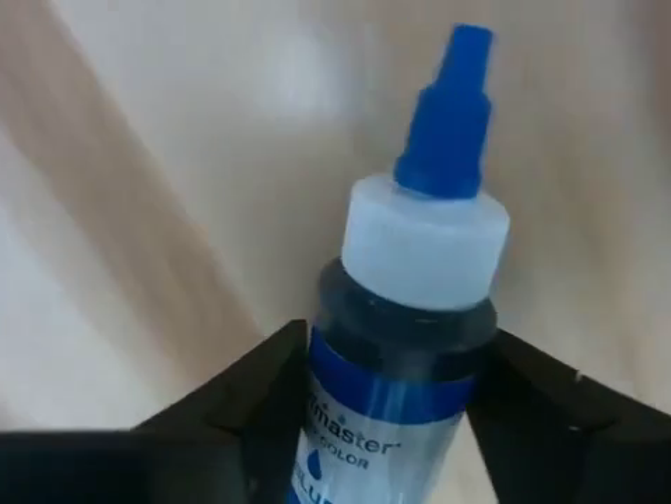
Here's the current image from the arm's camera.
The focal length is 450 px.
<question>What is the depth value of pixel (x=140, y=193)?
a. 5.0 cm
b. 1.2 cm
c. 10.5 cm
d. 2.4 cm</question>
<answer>c. 10.5 cm</answer>
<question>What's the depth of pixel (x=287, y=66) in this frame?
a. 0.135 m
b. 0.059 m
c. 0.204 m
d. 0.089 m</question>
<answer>d. 0.089 m</answer>
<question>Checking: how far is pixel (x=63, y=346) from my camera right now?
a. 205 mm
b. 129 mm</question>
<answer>b. 129 mm</answer>
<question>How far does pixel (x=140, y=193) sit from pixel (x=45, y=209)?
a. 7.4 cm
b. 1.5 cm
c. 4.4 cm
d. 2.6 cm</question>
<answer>d. 2.6 cm</answer>
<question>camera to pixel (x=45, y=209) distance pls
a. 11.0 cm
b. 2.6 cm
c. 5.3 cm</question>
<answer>a. 11.0 cm</answer>
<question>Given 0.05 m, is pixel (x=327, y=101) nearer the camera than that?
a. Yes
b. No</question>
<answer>b. No</answer>
